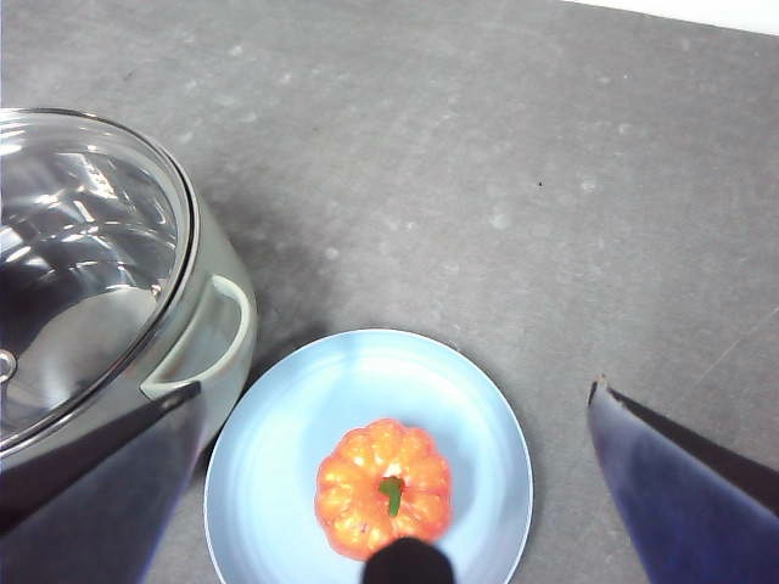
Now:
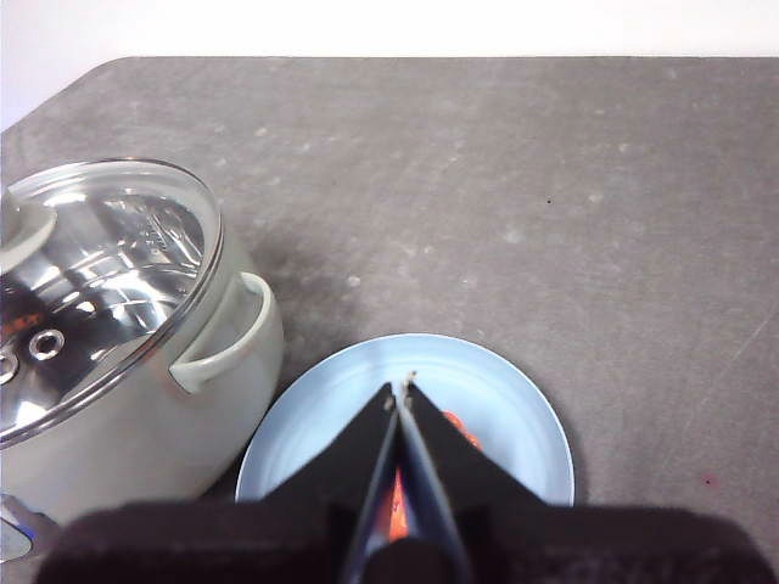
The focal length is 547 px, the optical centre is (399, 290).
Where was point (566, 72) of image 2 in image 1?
[575, 23]
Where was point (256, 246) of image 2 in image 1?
[228, 197]
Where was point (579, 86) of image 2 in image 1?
[587, 44]
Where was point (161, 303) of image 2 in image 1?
[128, 268]
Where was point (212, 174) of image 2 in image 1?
[180, 99]
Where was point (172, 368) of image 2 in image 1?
[145, 386]
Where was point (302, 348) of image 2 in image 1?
[275, 325]
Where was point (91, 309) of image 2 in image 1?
[46, 267]
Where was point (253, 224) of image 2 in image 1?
[226, 169]
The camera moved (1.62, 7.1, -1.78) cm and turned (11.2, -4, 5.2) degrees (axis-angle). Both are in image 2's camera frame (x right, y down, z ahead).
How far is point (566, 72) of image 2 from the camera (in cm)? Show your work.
In image 1: (575, 23)
Lens distortion: small
With the camera's turn undone = (575, 23) rotated by (-11.2, 4, -5.2) degrees = (584, 126)
Disparity in y = 126 - 72 = 54 px
Pixels from centre = 126 - 290 = -164 px
Depth = (focal length * move down - pixels from centre * move ahead) / disparity = (547 * 7.1 - (-164) * (-1.78)) / 54 = (3883.7 - 291.92) / 54 = 3591.78 / 54 = 66.5 cm
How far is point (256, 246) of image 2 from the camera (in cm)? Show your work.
In image 1: (228, 197)
Lens distortion: small
With the camera's turn undone = (228, 197) rotated by (-11.2, 4, -5.2) degrees = (268, 319)
Disparity in y = 319 - 246 = 73 px
Pixels from centre = 319 - 290 = 29 px
Depth = (focal length * move down - pixels from centre * move ahead) / disparity = (547 * 7.1 - 29 * (-1.78)) / 73 = (3883.7 - (-51.62)) / 73 = 3935.32 / 73 = 53.9 cm
